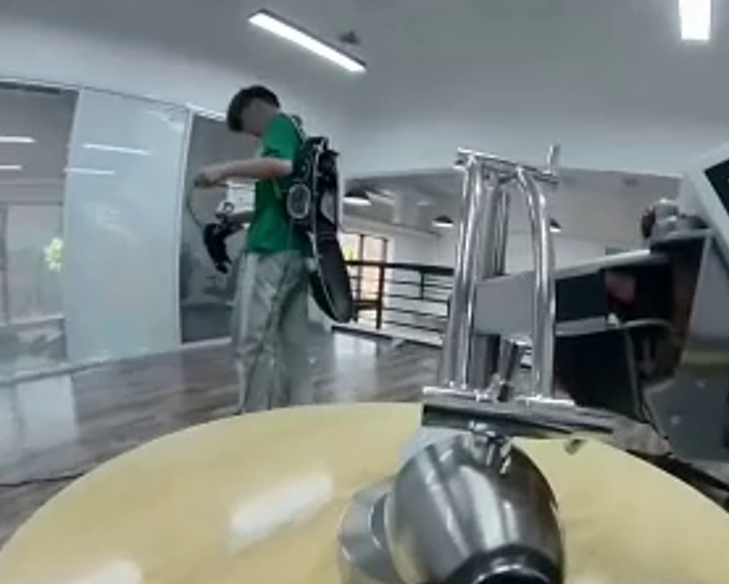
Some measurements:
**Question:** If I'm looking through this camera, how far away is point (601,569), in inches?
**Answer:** 7.7

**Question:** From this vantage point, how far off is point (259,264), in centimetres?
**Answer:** 196.7

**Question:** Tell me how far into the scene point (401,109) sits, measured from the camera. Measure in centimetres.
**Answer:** 503.1

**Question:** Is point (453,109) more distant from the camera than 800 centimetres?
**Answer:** No

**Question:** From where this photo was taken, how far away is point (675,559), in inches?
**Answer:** 7.4

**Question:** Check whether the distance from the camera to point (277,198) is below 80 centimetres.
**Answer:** No

